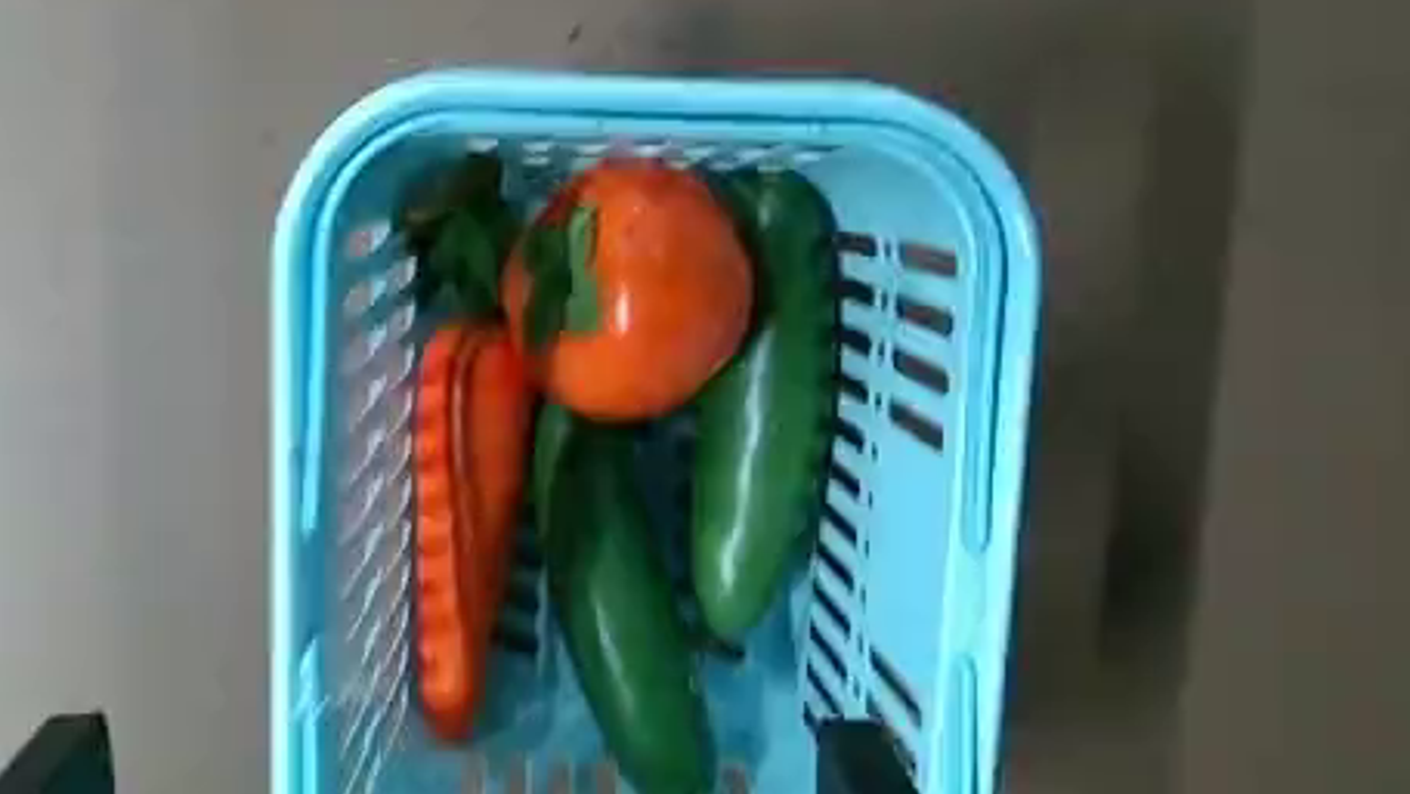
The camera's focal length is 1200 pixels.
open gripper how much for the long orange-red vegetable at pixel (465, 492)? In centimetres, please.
3.8 centimetres

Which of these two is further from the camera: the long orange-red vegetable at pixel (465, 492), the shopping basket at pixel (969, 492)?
the long orange-red vegetable

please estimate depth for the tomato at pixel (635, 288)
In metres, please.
0.376 metres

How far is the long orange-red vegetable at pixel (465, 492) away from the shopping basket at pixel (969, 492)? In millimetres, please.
177 millimetres

